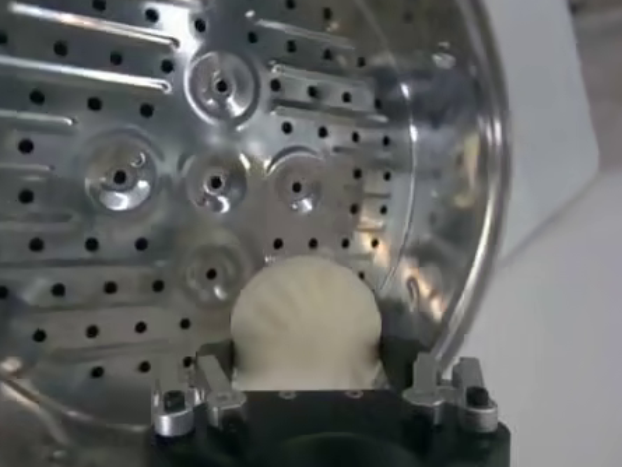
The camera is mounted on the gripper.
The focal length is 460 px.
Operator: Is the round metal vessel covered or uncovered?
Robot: The round metal vessel is uncovered.
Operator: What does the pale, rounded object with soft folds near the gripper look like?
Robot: It looks like a bun.
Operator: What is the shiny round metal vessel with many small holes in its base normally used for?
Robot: Steaming food
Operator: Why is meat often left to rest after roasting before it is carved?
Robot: Resting helps the meat keep more of its juices when it is cut.
Operator: whether the surface at x=431, y=88 is farther from the viewer than the spot located at x=118, y=172
Return a boolean.
Robot: True
Operator: Estimate the camera's range to the surface at x=427, y=150. Roughly is fine.
Robot: 30 cm
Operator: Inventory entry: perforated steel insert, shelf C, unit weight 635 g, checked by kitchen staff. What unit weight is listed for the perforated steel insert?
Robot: The listed unit weight is 635 g.
